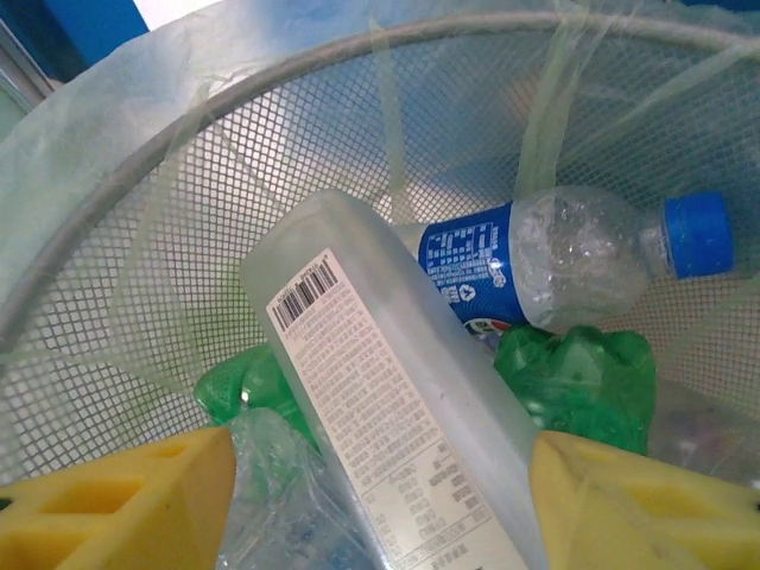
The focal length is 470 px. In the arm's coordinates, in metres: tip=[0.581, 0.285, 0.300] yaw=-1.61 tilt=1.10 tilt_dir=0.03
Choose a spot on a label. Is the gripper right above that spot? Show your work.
Label: at (431, 517)
Going straight down, the gripper lands at: (403, 497)
Gap right in the picture: about 0.007 m
Gap up in the picture: about -0.006 m
Picture right, in the arm's axes = (cos(yaw), sin(yaw)) = (cos(-1.61), sin(-1.61)) = (-0.039, -0.999)
Picture up, in the arm's axes = (-sin(yaw), cos(yaw)) = (0.999, -0.039)
Move = gap right * picture right + gap up * picture up = 0.007 * (-0.039, -0.999) + (-0.006) * (0.999, -0.039) = (-0.006, -0.007) m
Target = tip + move = (0.581, 0.285) + (-0.006, -0.007) = (0.575, 0.278) m
Distance to move = sqrt((-0.006)^2 + (-0.007)^2) = 0.009 m
Lined up (within 0.02 m)? 0.009 < 0.02, so yes
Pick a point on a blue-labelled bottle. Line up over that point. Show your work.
Blue-labelled bottle: at (561, 258)
Going straight down, the gripper lands at: (403, 497)
Gap right in the picture: about 0.062 m
Gap up in the picture: about 0.085 m
Picture right, in the arm's axes = (cos(yaw), sin(yaw)) = (cos(-1.61), sin(-1.61)) = (-0.039, -0.999)
Picture up, in the arm's axes = (-sin(yaw), cos(yaw)) = (0.999, -0.039)
Move = gap right * picture right + gap up * picture up = 0.062 * (-0.039, -0.999) + 0.085 * (0.999, -0.039) = (0.082, -0.065) m
Target = tip + move = (0.581, 0.285) + (0.082, -0.065) = (0.663, 0.220) m
Distance to move = sqrt(0.082^2 + (-0.065)^2) = 0.105 m
Already lined up (within 0.02 m)? 0.105 >= 0.02, so no
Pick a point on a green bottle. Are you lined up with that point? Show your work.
Green bottle: at (584, 382)
Going straight down, the gripper lands at: (403, 497)
Gap right in the picture: about 0.061 m
Gap up in the picture: about 0.038 m
Picture right, in the arm's axes = (cos(yaw), sin(yaw)) = (cos(-1.61), sin(-1.61)) = (-0.039, -0.999)
Picture up, in the arm's axes = (-sin(yaw), cos(yaw)) = (0.999, -0.039)
Move = gap right * picture right + gap up * picture up = 0.061 * (-0.039, -0.999) + 0.038 * (0.999, -0.039) = (0.036, -0.062) m
Target = tip + move = (0.581, 0.285) + (0.036, -0.062) = (0.617, 0.223) m
Distance to move = sqrt(0.036^2 + (-0.062)^2) = 0.072 m
Lined up (within 0.02 m)? 0.072 >= 0.02, so no
